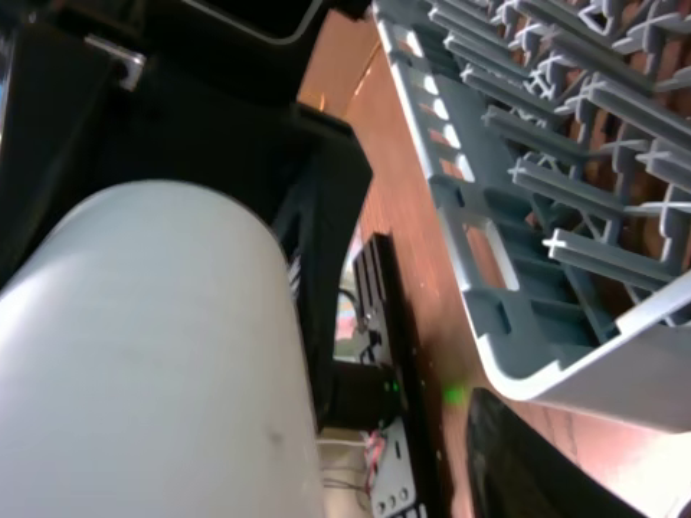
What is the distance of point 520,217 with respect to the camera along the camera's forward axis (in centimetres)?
33.4

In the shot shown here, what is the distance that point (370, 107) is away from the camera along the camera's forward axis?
729mm

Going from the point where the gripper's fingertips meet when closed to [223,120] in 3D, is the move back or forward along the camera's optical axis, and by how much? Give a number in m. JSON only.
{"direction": "forward", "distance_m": 0.033}

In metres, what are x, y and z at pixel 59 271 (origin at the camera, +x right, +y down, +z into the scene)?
(-0.047, 0.002, 0.075)

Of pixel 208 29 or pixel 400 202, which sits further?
pixel 400 202

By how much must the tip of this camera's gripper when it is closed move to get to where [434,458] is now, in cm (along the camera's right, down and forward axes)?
(7.6, 13.5, 30.3)

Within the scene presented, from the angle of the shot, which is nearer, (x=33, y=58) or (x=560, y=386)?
(x=33, y=58)

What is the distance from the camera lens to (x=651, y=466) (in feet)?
0.791

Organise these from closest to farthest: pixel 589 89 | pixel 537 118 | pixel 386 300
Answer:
pixel 589 89 < pixel 537 118 < pixel 386 300

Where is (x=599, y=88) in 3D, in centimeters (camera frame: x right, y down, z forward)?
(11.4, -7.7, 20.9)

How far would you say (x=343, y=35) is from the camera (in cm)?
74.5

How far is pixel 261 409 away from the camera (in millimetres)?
65

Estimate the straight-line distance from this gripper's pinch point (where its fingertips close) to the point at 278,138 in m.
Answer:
0.082

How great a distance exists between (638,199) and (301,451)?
277 mm

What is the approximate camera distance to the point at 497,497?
65 millimetres

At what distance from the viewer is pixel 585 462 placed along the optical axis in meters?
0.275

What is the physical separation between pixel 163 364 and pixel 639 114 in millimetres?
240

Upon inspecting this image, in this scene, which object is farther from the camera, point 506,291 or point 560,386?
point 506,291

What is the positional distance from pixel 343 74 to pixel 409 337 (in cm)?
51.5

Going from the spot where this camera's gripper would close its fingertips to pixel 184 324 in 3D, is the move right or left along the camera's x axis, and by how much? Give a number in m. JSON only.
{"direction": "left", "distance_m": 0.023}

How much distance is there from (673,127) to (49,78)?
25.8 centimetres

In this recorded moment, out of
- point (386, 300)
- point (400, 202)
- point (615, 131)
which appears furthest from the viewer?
point (400, 202)

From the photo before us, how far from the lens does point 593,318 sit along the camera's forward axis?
0.888 ft

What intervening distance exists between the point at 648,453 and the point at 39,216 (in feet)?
0.950

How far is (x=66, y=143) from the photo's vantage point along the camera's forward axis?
9.8cm

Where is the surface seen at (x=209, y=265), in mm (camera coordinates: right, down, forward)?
(-24, 1, 83)

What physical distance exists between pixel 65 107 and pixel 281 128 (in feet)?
0.177
